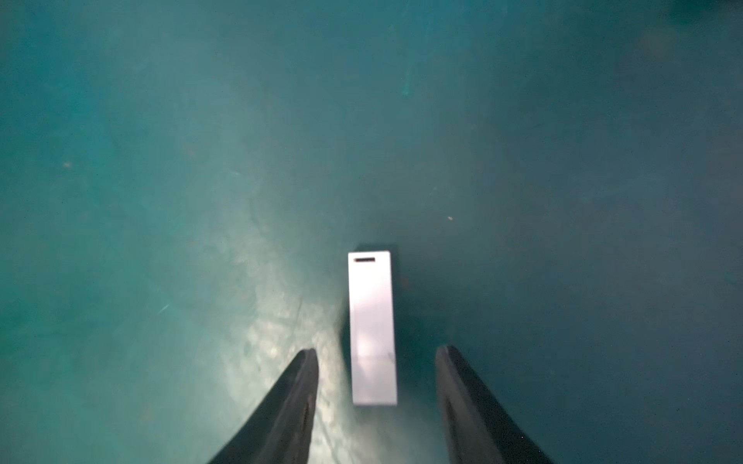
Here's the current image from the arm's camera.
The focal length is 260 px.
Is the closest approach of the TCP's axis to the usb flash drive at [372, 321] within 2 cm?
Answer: Yep.
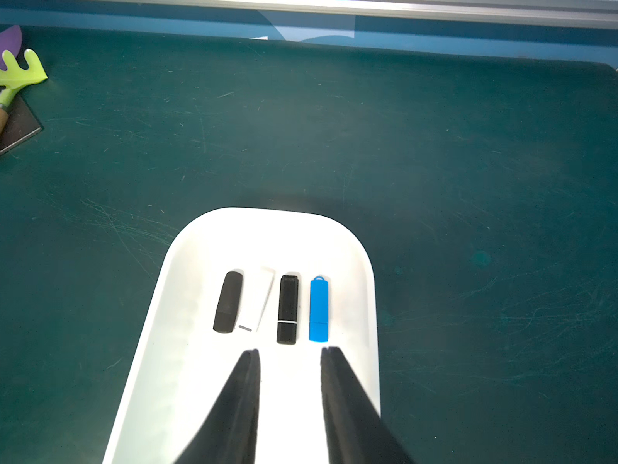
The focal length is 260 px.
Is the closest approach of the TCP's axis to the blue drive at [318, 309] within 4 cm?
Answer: Nope.
